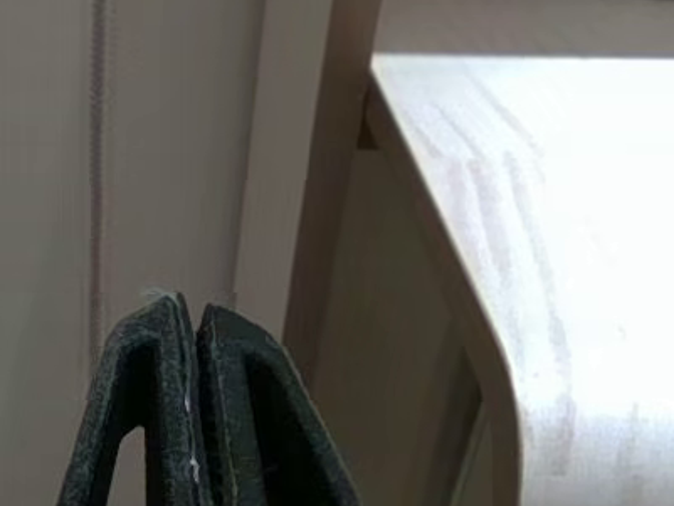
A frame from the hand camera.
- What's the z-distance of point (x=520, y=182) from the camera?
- Somewhere near 35.6 cm.
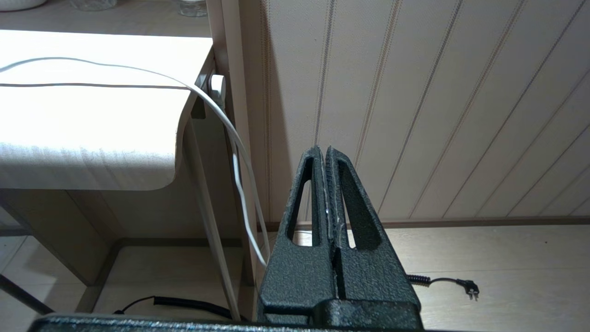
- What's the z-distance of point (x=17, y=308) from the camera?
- Somewhere near 82.1 cm.
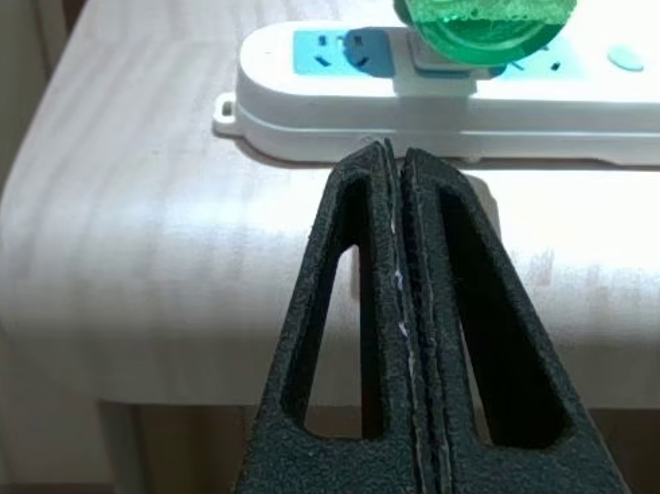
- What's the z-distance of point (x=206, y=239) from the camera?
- Somewhere near 27.4 cm.
